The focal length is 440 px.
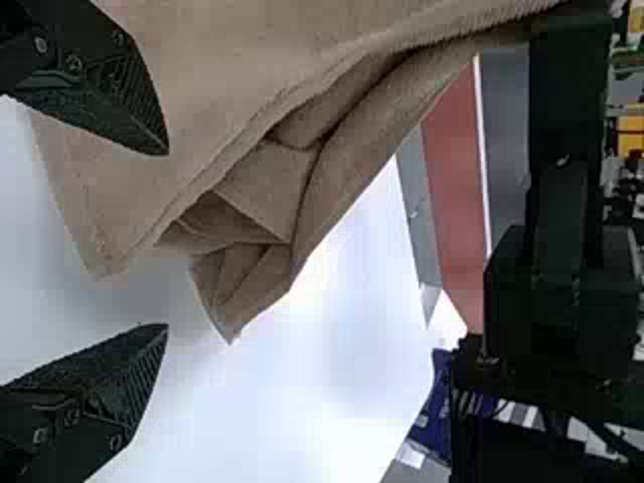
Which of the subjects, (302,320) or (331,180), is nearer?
(331,180)

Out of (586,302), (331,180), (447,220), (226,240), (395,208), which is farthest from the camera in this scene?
(447,220)

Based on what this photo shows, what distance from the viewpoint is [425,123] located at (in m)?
2.469

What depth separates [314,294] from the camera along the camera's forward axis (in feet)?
1.716

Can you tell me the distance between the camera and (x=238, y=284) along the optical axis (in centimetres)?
35.1

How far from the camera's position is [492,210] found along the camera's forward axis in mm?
3558

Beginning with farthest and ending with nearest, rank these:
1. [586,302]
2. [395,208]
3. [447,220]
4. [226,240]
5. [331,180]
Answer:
[447,220], [395,208], [226,240], [331,180], [586,302]

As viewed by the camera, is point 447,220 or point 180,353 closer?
point 180,353

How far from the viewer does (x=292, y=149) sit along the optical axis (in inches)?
10.11

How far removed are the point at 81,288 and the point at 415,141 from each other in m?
2.221

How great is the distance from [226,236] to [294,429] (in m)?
0.301

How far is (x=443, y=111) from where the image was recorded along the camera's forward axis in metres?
2.632

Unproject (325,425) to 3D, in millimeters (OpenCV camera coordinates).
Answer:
(4, 243, 575)

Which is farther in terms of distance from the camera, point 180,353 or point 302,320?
point 302,320

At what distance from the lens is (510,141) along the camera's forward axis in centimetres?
368.0

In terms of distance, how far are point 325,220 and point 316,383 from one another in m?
0.343

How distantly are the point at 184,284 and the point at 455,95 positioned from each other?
271.2 cm

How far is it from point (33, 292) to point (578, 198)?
32.3 cm

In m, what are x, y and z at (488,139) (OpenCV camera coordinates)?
(1.263, -0.774, 3.280)

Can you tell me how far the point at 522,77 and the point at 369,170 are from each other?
4.088 metres

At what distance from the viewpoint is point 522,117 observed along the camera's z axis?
12.685ft

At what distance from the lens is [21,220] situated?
279 millimetres

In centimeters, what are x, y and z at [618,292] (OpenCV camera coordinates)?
(11.9, 2.1, 17.1)
